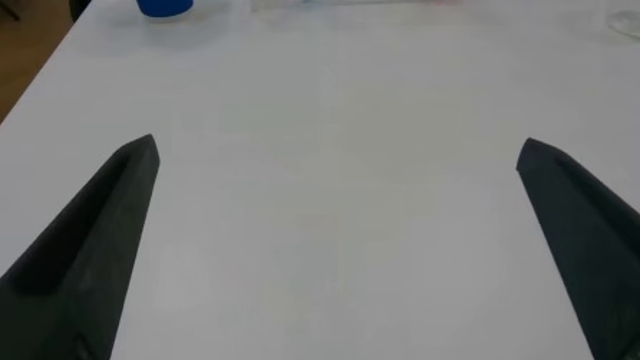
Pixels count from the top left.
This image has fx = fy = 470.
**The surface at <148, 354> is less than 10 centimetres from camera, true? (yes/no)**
No.

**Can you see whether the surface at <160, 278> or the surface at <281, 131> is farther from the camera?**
The surface at <281, 131>.

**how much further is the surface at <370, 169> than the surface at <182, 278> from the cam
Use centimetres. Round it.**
6 centimetres.

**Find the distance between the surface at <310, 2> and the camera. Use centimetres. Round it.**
52 centimetres.

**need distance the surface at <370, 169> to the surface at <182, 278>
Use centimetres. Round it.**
15 centimetres.

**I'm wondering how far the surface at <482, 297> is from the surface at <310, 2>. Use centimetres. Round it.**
39 centimetres.

